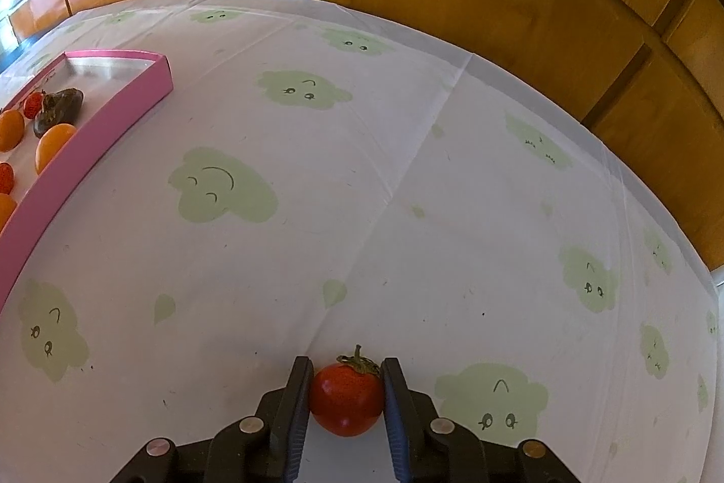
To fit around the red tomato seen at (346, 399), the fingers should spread 3.0 cm.
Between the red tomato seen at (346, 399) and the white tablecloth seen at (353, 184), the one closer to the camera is the red tomato.
